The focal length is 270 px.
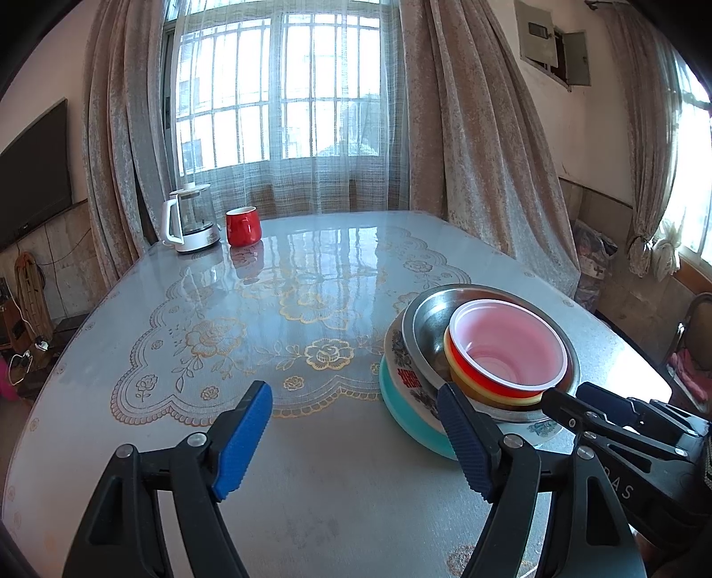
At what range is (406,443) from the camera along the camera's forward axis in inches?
8.33

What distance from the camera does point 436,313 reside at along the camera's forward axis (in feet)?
0.86

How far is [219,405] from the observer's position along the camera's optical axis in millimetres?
239

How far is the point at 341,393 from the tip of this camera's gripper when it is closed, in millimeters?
140

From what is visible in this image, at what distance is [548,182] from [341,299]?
1303mm

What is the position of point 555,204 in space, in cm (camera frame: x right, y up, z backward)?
(102.8, 54.0, -103.7)

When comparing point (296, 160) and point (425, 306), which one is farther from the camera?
point (296, 160)

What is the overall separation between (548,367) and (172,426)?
36.1 centimetres

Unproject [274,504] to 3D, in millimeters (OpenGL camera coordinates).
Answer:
(-60, -147, -161)

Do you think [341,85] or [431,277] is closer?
[431,277]

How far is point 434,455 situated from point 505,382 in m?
0.09

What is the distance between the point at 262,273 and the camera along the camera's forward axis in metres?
0.49

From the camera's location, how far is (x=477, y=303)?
24.2 cm

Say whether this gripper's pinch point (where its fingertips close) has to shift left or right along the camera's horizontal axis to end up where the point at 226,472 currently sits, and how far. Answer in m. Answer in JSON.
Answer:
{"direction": "left", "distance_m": 0.037}

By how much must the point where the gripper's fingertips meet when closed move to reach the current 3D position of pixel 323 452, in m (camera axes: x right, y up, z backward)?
(-0.025, -0.084, -0.073)

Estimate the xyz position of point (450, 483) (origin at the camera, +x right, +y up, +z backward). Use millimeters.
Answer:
(77, -139, -175)

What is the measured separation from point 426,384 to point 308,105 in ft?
4.12

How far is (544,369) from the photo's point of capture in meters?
0.20

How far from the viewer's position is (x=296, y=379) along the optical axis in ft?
0.91

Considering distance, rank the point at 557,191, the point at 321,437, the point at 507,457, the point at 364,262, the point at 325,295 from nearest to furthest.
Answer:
1. the point at 507,457
2. the point at 321,437
3. the point at 325,295
4. the point at 364,262
5. the point at 557,191

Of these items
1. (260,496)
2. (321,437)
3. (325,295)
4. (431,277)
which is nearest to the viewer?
(260,496)

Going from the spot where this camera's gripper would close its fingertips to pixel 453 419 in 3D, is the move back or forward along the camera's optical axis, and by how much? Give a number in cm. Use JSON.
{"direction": "back", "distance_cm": 3.8}

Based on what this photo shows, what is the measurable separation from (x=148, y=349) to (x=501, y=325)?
1.456 ft

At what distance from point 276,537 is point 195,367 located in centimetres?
21.6

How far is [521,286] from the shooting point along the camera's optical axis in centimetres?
45.5

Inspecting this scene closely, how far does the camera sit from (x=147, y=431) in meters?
0.20

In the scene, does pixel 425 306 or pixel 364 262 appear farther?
pixel 364 262
